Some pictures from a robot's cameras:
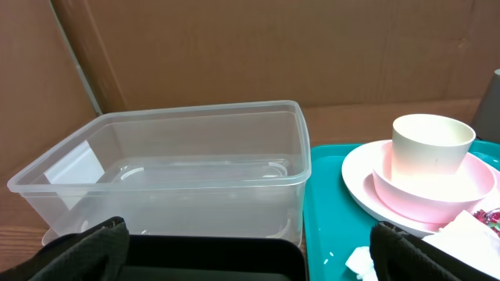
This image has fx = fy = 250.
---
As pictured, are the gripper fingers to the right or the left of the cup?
Left.
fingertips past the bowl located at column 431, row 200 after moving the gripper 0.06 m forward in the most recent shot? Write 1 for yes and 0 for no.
0
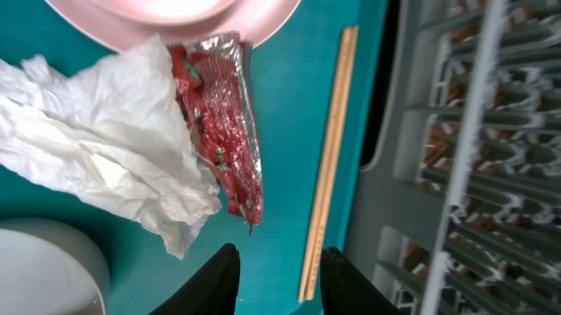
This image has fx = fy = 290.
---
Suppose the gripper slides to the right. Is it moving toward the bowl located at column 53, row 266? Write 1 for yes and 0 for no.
0
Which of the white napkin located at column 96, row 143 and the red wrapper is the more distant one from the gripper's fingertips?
The white napkin.
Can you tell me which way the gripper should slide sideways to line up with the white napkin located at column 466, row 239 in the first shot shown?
Right.
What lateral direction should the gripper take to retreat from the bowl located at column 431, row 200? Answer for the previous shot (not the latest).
Left.
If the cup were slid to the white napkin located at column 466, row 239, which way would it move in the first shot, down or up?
Down.
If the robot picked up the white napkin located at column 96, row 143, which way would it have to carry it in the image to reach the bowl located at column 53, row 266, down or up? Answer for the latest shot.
Down.
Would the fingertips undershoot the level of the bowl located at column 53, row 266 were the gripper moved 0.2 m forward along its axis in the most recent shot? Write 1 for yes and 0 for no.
0
